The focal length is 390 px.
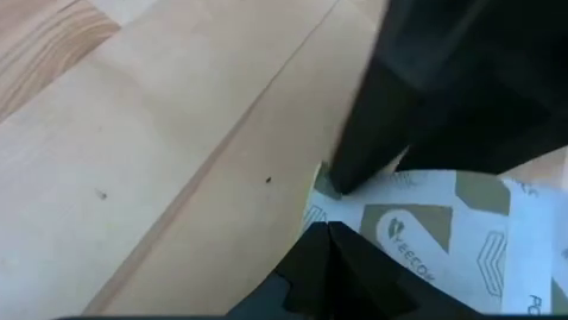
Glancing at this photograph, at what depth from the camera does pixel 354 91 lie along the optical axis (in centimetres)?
13.0

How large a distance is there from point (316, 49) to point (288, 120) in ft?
0.101

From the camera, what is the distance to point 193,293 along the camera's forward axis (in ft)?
0.290

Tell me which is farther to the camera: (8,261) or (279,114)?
(279,114)

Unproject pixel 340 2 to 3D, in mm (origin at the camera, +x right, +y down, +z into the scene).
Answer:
(21, -58, 143)

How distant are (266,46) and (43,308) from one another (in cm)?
9.1

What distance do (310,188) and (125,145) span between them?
0.166 ft

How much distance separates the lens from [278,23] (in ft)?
0.419

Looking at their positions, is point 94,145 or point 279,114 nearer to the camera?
point 94,145

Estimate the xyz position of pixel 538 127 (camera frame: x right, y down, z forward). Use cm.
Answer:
(6.7, -0.8, 9.9)

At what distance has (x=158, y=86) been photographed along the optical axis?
0.340ft

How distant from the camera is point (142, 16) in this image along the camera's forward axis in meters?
0.109

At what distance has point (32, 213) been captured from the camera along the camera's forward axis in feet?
0.269

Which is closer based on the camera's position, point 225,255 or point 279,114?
point 225,255

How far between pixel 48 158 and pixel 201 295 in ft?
0.153

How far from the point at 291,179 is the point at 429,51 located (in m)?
0.048

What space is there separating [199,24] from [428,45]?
0.066m

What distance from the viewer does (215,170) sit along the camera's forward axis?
10.1 centimetres

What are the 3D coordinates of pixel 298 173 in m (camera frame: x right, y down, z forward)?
(0.004, 0.004, 0.111)

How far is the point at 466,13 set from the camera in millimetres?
81

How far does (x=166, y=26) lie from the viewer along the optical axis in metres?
0.111
